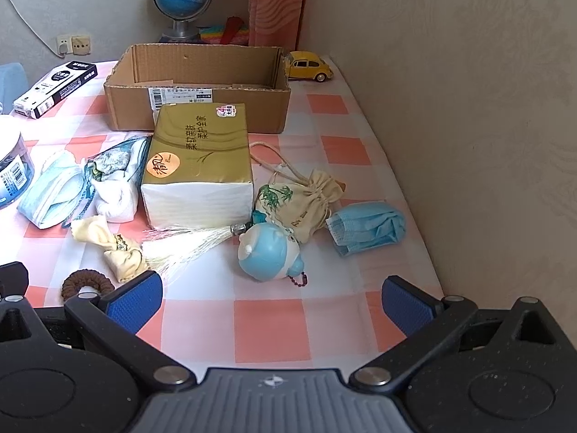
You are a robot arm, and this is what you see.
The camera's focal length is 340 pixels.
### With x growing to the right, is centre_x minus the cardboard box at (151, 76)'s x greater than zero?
Yes

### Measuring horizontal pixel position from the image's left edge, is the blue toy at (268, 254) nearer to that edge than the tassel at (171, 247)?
No

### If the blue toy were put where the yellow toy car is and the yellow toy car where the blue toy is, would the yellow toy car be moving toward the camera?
Yes

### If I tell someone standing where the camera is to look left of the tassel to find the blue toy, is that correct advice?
No

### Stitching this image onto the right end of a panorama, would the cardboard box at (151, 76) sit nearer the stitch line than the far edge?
Yes

